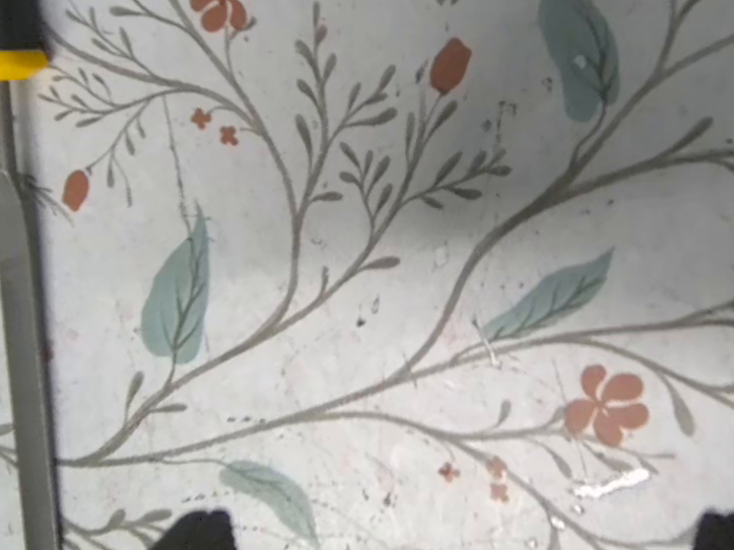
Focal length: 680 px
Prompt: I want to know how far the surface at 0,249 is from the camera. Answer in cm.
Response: 16.3 cm

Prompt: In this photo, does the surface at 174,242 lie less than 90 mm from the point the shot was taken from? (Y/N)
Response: N

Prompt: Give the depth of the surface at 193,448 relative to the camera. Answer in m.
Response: 0.167 m

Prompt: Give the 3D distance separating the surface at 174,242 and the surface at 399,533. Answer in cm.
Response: 7.6 cm

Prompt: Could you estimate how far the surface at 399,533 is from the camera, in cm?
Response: 15.7 cm

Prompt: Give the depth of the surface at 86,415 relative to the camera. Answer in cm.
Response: 17.4 cm

